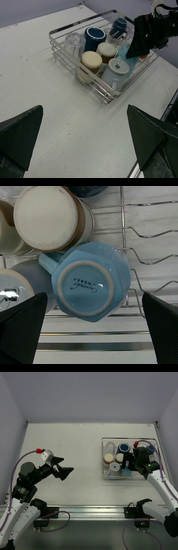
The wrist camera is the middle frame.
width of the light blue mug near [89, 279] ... 6.9 cm
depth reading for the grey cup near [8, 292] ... 16.5 cm
